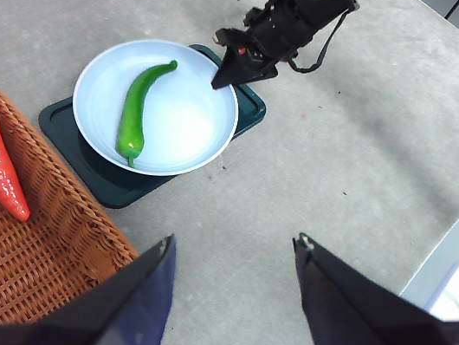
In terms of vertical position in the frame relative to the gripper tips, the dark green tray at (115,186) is further up.
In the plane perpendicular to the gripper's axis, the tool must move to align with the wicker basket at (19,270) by 8 inches left and 6 inches down.
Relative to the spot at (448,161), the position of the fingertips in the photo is lower.
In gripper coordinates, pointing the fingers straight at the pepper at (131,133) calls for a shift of 5 inches left and 2 inches down.
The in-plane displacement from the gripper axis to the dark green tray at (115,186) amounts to 6 inches left and 4 inches down.
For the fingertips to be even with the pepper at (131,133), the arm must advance 13 inches.
